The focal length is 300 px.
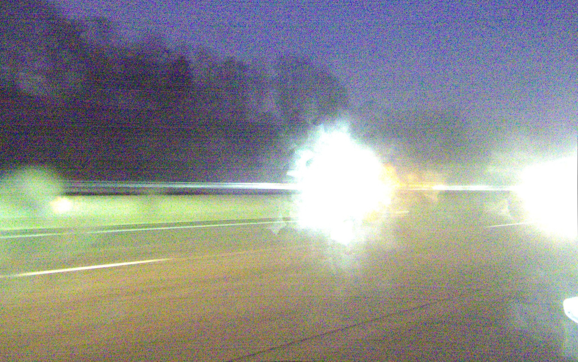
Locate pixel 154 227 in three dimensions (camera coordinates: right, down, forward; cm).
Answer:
(-407, 128, 883)

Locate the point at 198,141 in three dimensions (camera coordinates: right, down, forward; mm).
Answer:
(-12340, -5358, 39491)

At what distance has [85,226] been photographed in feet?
29.6

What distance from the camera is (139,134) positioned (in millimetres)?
37295

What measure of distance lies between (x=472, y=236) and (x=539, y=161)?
2477 centimetres

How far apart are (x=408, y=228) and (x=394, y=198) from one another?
23.7 feet

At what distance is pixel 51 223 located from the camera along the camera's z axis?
872 cm

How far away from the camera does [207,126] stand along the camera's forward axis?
4098 cm

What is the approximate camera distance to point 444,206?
1842 cm

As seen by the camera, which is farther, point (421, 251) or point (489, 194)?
point (489, 194)

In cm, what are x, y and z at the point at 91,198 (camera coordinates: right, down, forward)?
(-631, 45, 936)

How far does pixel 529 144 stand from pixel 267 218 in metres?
27.1

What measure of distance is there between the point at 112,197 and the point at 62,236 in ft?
8.51

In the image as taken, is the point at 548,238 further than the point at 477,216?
No

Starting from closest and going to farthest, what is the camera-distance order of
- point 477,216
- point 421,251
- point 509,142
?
point 421,251
point 477,216
point 509,142

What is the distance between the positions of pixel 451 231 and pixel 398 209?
7350 millimetres

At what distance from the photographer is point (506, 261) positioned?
585 centimetres

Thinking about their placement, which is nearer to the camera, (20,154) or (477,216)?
(477,216)

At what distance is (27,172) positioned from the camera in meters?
29.2

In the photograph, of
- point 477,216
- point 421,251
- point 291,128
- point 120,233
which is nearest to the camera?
point 421,251

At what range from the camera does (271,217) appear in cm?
1220

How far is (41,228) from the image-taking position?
337 inches

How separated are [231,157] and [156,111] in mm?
17795
